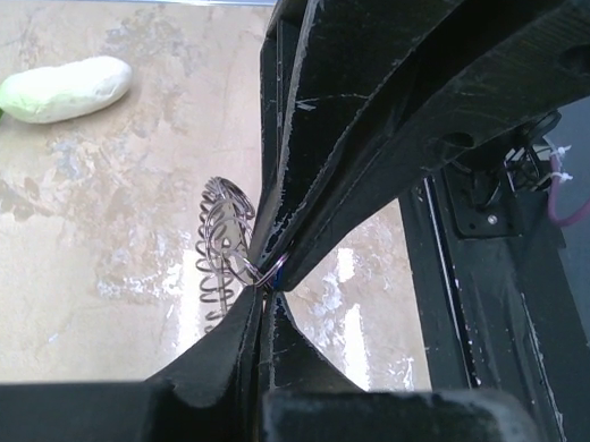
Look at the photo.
### Distance between pixel [119, 57] and pixel [218, 308] please
I need it in inches. Roughly is fine.
13

### How far is pixel [81, 33] from where the picture was taken, in inches? Roughly is fine.
21

### Quick one: depth of pixel [170, 81], in inches? Roughly is fine.
20

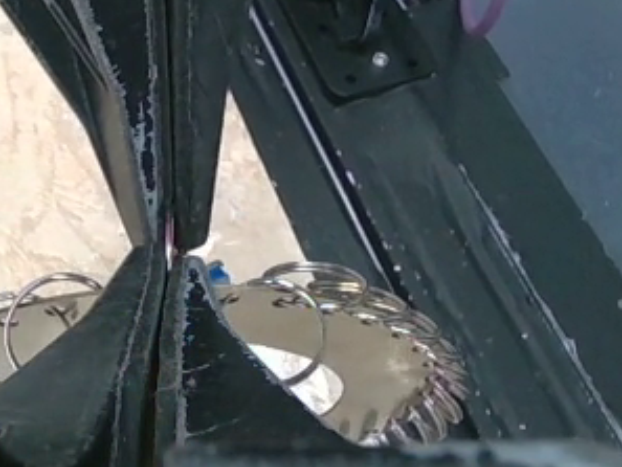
### Distance between pixel [287, 426] and pixel [501, 181] please
I need it in inches. Roughly is fine.
16

### How far is pixel [587, 233] from where the picture was taken, in inches? Roughly is fine.
18

### Quick one: depth of pixel [499, 348], in inches? Roughly is fine.
17

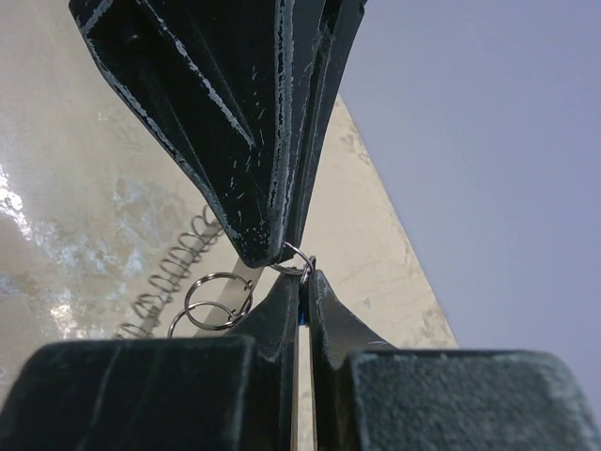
### Distance between pixel [14, 198] and pixel [208, 39] please
I need it in inches. Roughly is fine.
13

### How far is pixel [208, 39] from where the picture was taken, in inches? Roughly is fine.
4

### Quick one: depth of pixel [3, 190], in inches? Roughly is fine.
12

